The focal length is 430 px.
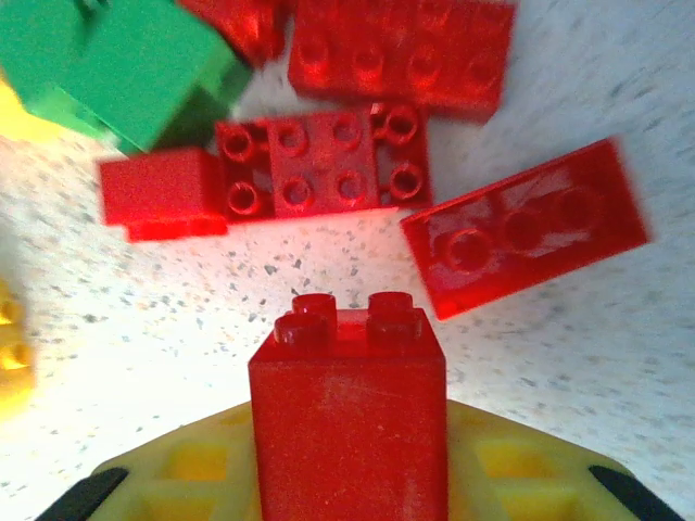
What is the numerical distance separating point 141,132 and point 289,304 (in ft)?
0.231

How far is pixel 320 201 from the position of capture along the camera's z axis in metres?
0.127

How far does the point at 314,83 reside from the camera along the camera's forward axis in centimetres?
12.5

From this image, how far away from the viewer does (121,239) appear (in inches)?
6.03

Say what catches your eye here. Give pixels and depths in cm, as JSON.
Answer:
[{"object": "red brick", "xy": [348, 402], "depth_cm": 6.7}]

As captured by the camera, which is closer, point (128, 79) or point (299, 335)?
point (299, 335)

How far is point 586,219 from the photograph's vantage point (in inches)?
4.66

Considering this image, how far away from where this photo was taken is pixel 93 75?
118mm

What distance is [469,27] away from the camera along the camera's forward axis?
0.391ft

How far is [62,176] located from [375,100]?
0.117 meters

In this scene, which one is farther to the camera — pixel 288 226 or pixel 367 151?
pixel 288 226

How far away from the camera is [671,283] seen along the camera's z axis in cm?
13.9

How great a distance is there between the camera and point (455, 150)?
5.59 inches

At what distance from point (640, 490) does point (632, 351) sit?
0.101m

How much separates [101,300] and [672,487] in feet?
0.691

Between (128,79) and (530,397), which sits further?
(530,397)

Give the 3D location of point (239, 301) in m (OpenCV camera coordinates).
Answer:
(-0.039, 0.013, 0.151)

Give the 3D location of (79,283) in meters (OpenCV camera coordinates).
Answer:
(-0.099, 0.007, 0.155)
